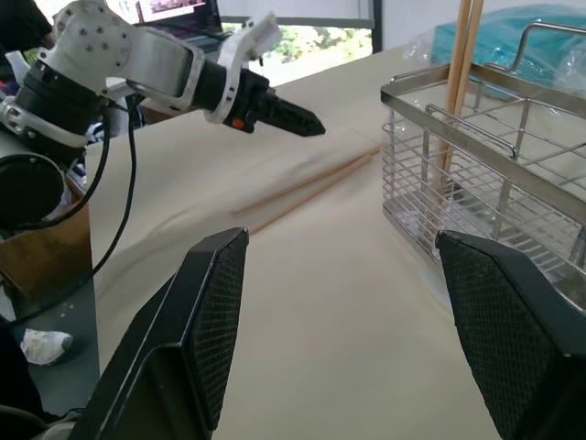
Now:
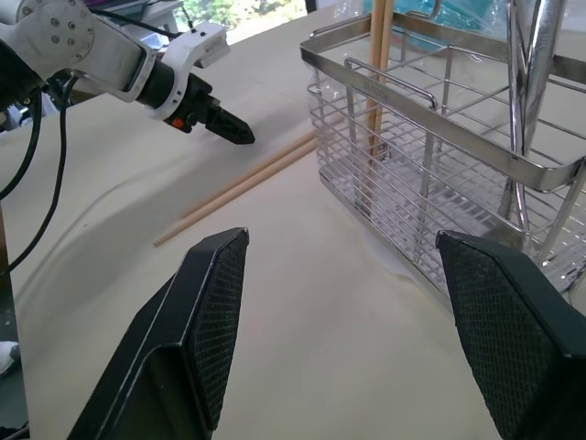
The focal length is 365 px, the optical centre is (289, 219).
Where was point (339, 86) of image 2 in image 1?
[415, 128]
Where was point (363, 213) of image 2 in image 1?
[424, 248]
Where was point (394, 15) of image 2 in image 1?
[472, 65]
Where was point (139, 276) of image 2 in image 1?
hidden
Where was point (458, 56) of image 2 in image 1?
[535, 107]
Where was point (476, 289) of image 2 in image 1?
on the gripper
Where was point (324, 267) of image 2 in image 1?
[383, 296]
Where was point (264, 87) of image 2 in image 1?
[331, 120]
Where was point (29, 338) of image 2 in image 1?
[108, 327]
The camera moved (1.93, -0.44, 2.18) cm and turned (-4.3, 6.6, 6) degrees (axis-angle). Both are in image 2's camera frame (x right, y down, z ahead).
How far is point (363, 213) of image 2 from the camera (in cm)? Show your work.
Match in image 1: (424, 248)
Lens distortion: small
Without the rotation = (424, 248) rotated by (4.3, -6.6, -6) degrees = (379, 208)
Shift in x = 379 − 363 = 16 px
Pixels from centre = 379 − 289 = 90 px
Depth = (focal length × move right − pixels from centre × move ahead) / shift = (365 × 1.93 − 90 × 2.18) / 16 = (704.45 − 196.2) / 16 = 508.25 / 16 = 31.8 cm
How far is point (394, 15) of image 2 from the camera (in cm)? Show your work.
Match in image 1: (472, 65)
Lens distortion: small
Without the rotation = (472, 65) rotated by (4.3, -6.6, -6) degrees = (410, 24)
Shift in x = 410 − 394 = 16 px
Pixels from centre = 410 − 289 = 121 px
Depth = (focal length × move right − pixels from centre × move ahead) / shift = (365 × 1.93 − 121 × 2.18) / 16 = (704.45 − 263.78) / 16 = 440.67 / 16 = 27.5 cm
